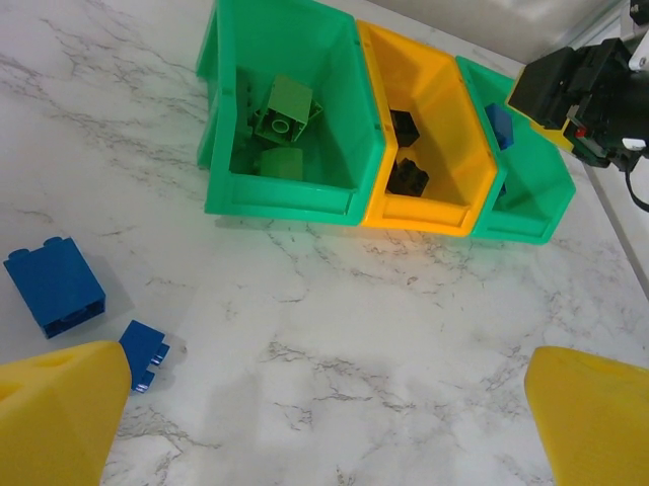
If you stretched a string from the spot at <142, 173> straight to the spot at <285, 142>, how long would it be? 4.2 inches
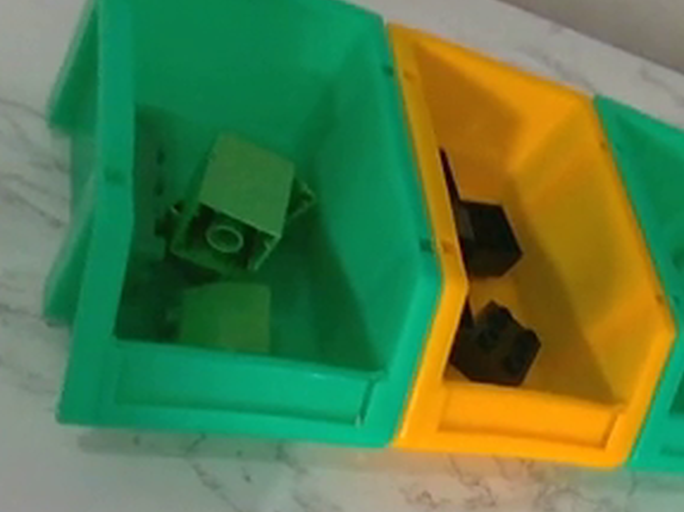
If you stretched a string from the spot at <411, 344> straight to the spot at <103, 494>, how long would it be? 4.6 inches
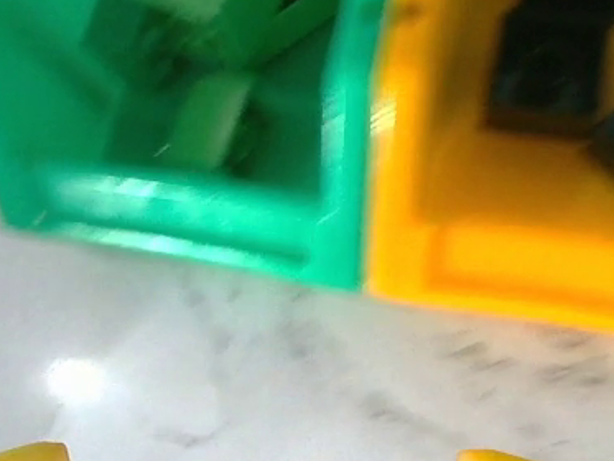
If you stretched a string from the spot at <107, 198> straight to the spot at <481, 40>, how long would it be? 5.2 inches
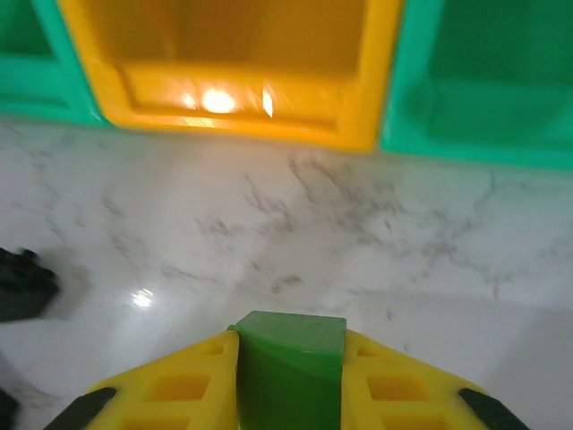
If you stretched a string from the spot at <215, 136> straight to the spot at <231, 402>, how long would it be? 5.5 inches
